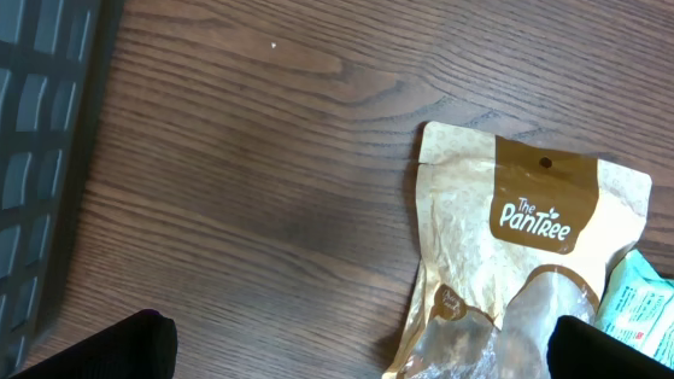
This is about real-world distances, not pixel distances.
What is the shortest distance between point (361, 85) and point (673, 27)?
0.646 feet

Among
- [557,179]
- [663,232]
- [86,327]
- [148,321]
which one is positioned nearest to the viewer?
[148,321]

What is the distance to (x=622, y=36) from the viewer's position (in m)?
0.233

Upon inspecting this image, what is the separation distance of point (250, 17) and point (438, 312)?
0.709 feet

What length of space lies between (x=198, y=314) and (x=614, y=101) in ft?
1.013

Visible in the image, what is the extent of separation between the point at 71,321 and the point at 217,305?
0.342 ft

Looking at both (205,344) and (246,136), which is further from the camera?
(205,344)

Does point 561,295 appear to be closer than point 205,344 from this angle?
Yes

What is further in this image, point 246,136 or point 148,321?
point 246,136

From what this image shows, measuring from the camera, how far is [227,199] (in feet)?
0.857

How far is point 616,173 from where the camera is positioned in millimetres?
236

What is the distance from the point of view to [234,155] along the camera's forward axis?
0.843ft

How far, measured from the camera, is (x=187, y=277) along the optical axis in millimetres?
270

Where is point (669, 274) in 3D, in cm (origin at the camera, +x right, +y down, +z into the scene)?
(22.7, 5.8, 25.1)

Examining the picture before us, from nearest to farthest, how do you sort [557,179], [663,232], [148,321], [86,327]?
1. [148,321]
2. [557,179]
3. [663,232]
4. [86,327]

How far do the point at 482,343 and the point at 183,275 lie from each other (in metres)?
0.197

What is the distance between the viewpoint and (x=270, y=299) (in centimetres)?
26.9

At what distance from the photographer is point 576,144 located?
243 mm

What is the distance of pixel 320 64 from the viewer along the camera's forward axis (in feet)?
0.807

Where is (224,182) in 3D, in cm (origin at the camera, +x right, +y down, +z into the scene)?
(-7.3, -0.4, 26.0)

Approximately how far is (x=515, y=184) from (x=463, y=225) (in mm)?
39

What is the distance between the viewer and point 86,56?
8.34 inches

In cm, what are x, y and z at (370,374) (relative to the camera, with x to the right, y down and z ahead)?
(2.4, 13.1, 27.3)
